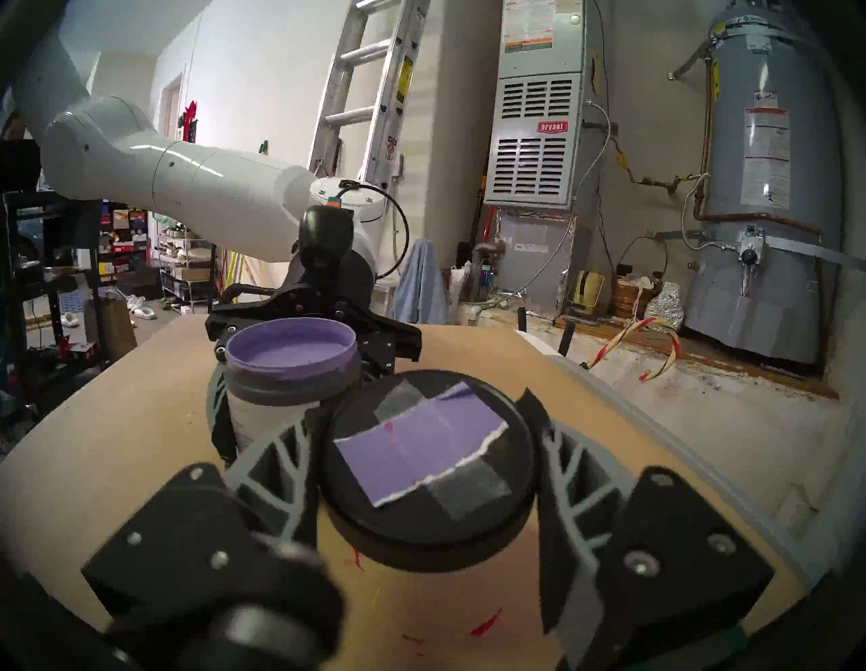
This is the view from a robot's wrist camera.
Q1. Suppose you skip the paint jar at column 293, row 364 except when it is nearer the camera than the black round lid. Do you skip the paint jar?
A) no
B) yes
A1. B

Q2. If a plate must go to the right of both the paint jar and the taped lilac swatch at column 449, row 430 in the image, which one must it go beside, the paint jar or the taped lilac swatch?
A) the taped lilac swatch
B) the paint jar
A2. A

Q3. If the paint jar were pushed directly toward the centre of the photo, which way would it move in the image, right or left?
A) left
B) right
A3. B

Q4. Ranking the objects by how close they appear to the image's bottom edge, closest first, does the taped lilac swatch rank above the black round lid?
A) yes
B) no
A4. B

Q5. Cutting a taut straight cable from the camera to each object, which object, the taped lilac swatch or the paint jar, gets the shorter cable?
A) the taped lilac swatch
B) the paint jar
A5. A

